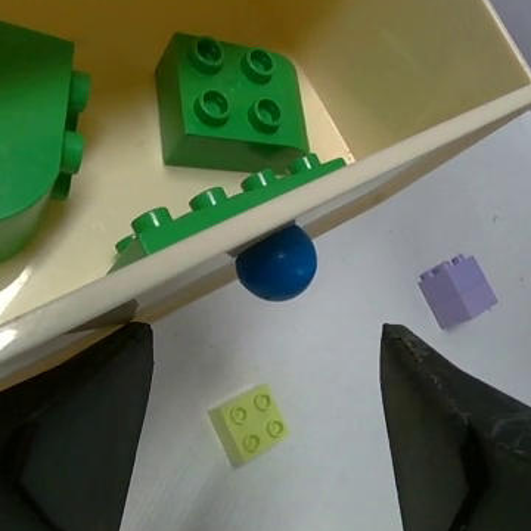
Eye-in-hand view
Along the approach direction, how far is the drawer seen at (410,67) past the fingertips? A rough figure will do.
69 millimetres.
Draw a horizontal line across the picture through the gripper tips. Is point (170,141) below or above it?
Above.
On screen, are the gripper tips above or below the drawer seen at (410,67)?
Below.
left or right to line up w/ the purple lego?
Right.
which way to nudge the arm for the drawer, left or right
Right.
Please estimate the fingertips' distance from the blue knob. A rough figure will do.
29 millimetres.
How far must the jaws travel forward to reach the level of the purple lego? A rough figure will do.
162 millimetres.
